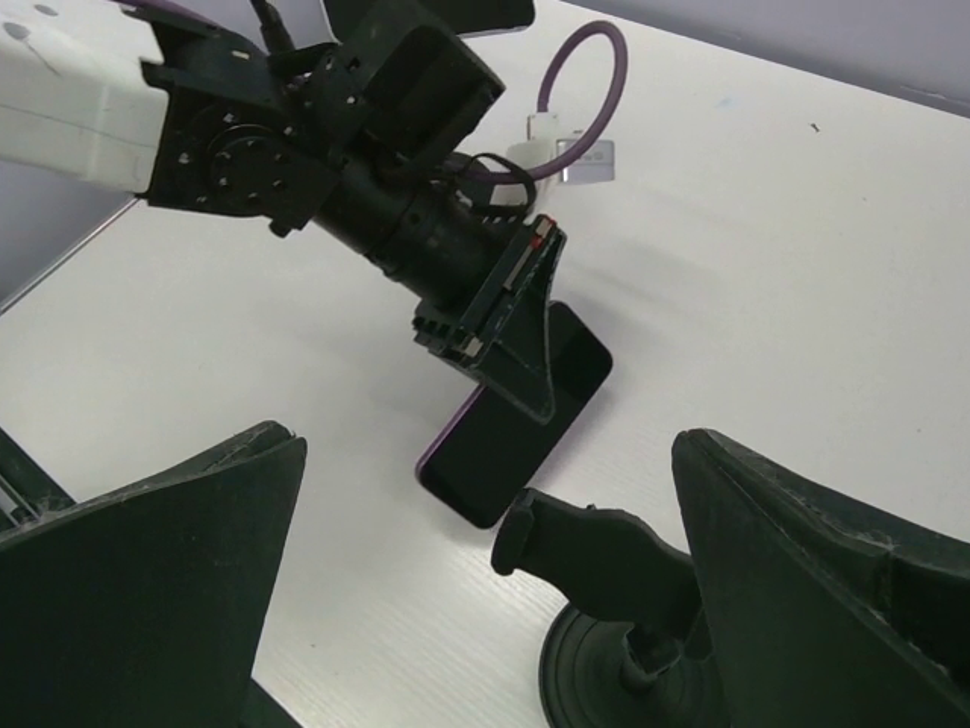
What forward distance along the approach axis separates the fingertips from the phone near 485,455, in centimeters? 14 cm
